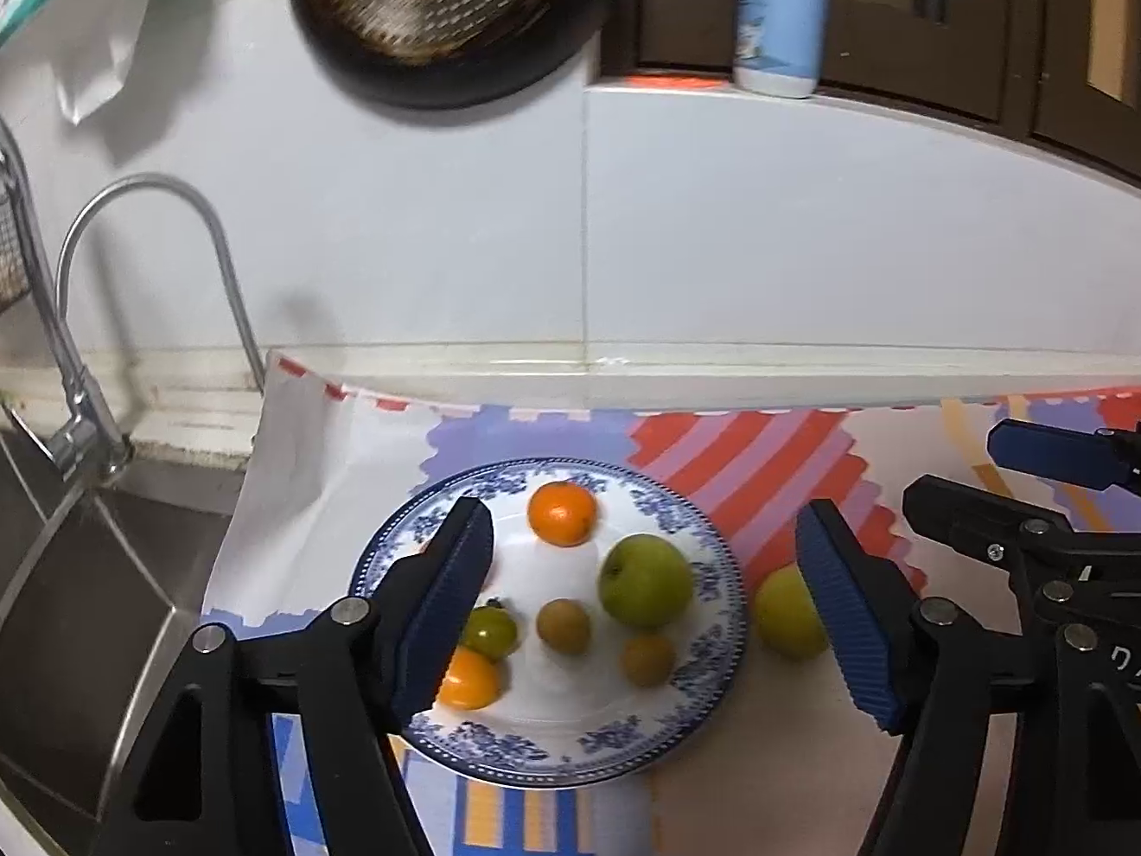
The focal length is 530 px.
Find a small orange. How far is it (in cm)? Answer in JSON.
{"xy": [561, 513], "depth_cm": 28.6}
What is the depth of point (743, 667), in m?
0.238
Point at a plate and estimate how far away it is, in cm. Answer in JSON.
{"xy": [570, 724], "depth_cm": 20.4}
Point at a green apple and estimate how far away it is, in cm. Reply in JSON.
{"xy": [647, 579], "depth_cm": 23.9}
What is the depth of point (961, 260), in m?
0.374
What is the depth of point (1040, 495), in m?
0.338
